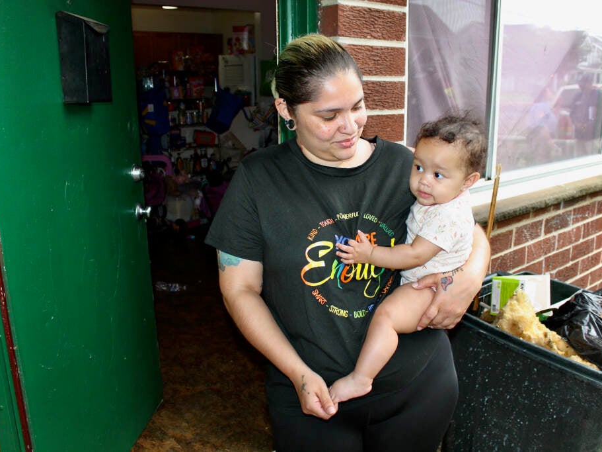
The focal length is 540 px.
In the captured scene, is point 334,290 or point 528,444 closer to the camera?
point 334,290

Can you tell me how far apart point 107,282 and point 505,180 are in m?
2.33

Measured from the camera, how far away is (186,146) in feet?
24.6

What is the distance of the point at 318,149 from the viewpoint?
1.52 meters

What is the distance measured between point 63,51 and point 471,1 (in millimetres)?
2033

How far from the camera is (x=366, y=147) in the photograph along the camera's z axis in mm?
1659

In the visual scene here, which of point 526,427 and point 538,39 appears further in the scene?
point 538,39

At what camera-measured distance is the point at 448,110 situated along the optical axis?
2804 mm

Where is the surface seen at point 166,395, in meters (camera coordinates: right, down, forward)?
(-0.82, 1.04, 3.31)

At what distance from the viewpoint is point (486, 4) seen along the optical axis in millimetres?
2897

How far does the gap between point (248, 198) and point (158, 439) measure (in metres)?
1.92

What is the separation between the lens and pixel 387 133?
2352 millimetres

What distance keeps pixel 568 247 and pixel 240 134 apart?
495cm

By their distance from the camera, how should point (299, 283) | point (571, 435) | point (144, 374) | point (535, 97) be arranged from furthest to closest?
point (535, 97) > point (144, 374) > point (571, 435) > point (299, 283)

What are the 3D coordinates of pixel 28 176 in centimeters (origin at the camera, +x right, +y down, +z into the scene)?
(-90, -16, 179)

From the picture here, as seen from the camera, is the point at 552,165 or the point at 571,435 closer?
the point at 571,435

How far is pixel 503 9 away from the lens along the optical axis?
2.96 metres

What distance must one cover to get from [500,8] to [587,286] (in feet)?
7.44

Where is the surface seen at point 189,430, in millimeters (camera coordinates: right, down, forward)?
(-615, 1125, 2975)

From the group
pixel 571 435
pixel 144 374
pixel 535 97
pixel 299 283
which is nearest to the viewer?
pixel 299 283

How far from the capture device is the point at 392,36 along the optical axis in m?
2.30

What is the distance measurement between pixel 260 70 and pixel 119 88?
5.32 meters

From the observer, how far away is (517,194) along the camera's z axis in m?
3.31
